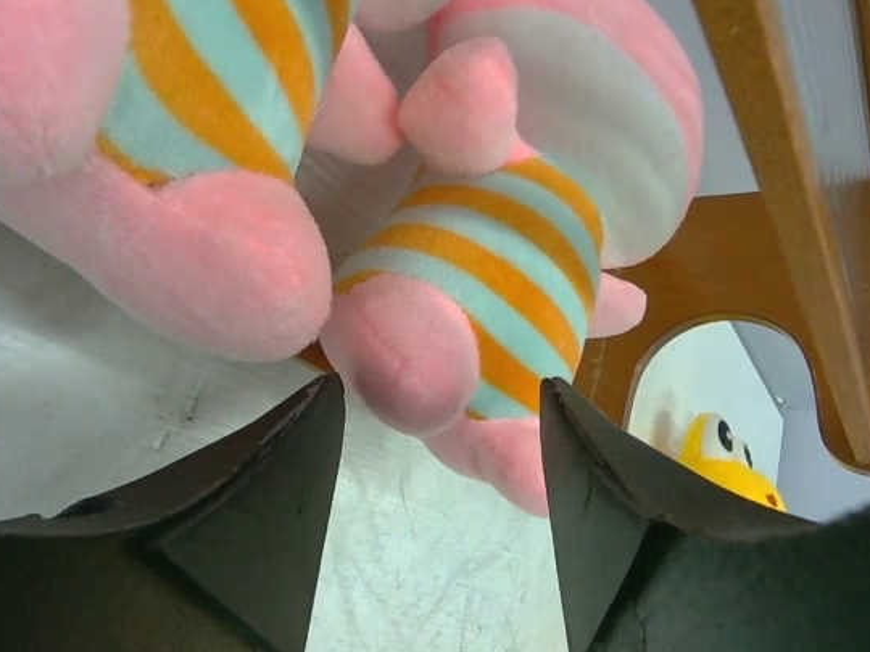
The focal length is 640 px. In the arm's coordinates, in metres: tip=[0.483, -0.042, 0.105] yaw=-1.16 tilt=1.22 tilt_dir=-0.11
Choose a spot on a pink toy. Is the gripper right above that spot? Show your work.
Pink toy: at (553, 110)
Spot straight below the gripper: (444, 387)
Error right in the image: about 0.034 m
Error up in the image: about 0.075 m
Image right, in the arm's axes = (cos(yaw), sin(yaw)) = (cos(-1.16), sin(-1.16)) = (0.399, -0.917)
Image up, in the arm's axes = (-sin(yaw), cos(yaw)) = (0.917, 0.399)
Move = error right * image right + error up * image up = 0.034 * (0.399, -0.917) + 0.075 * (0.917, 0.399) = (0.082, -0.001) m
Goal = tip + move = (0.483, -0.042) + (0.082, -0.001) = (0.565, -0.043) m
Length of the move = sqrt(0.082^2 + (-0.001)^2) = 0.082 m
Lined up (within 0.02 m)? 0.082 >= 0.02, so no
